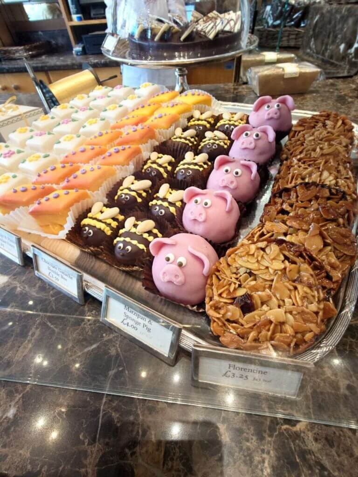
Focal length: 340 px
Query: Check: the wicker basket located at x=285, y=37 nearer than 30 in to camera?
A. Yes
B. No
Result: B. No
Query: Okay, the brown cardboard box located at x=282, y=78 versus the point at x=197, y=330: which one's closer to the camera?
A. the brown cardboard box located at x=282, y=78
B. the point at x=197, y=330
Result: B. the point at x=197, y=330
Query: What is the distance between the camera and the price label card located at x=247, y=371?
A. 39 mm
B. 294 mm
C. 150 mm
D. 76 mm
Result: B. 294 mm
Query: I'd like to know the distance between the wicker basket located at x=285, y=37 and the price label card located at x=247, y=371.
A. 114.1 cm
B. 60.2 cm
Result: A. 114.1 cm
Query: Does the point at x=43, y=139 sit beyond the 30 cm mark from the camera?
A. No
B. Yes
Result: B. Yes
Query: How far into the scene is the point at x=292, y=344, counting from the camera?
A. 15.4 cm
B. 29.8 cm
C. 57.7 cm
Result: B. 29.8 cm
